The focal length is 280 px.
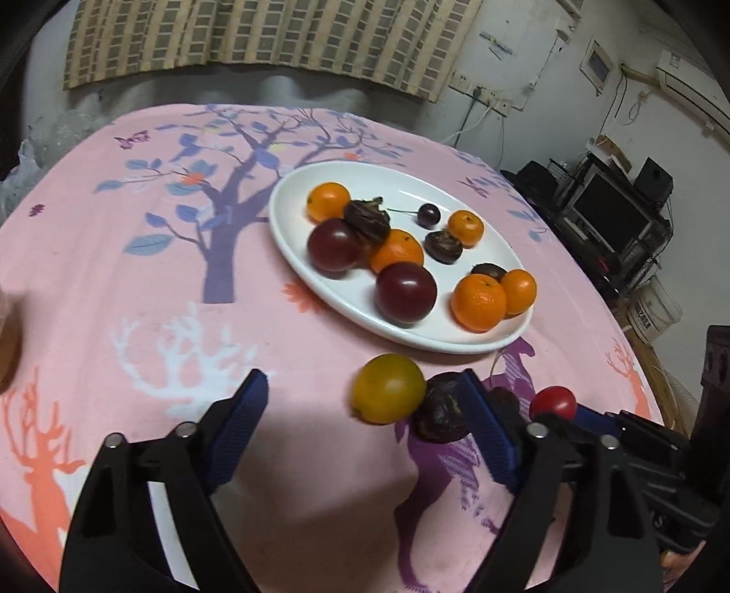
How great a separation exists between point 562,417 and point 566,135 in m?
1.66

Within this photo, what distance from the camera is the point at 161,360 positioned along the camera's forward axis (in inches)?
5.15

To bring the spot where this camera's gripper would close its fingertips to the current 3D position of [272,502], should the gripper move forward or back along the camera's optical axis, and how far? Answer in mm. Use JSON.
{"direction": "back", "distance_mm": 24}

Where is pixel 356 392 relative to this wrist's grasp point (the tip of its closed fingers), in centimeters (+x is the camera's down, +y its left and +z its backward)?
(1.4, 0.2, -1.1)

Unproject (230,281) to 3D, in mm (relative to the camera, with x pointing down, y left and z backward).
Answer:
(-13, 91, -180)

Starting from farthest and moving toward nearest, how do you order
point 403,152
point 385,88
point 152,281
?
point 385,88 → point 403,152 → point 152,281

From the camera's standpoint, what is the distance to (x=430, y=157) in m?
0.53

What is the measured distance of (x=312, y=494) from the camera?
0.12m

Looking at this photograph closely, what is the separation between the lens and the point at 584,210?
111.2 cm

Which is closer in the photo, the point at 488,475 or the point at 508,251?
the point at 488,475

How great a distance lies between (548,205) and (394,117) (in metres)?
0.77

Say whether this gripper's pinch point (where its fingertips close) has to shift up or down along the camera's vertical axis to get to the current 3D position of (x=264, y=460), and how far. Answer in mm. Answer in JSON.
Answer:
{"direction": "down", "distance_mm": 47}

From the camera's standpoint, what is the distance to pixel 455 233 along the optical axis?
297 millimetres

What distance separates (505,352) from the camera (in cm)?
21.7

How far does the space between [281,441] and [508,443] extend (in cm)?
11.0

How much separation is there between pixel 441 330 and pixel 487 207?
1.104 ft

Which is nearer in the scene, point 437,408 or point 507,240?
point 437,408

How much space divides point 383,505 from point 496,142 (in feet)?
4.70

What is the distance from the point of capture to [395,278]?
174 millimetres

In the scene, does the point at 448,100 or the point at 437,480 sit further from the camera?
the point at 448,100

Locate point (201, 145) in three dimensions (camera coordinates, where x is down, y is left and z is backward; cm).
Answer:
(-20.9, 21.5, -29.3)

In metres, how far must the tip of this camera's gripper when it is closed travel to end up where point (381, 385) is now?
0.01

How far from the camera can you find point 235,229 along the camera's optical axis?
0.696 ft

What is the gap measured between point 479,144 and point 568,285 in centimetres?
103.7

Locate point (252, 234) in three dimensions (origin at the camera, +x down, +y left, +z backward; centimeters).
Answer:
(-5.4, 8.8, -21.2)

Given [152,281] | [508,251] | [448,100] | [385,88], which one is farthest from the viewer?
[448,100]

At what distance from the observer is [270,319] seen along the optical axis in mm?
171
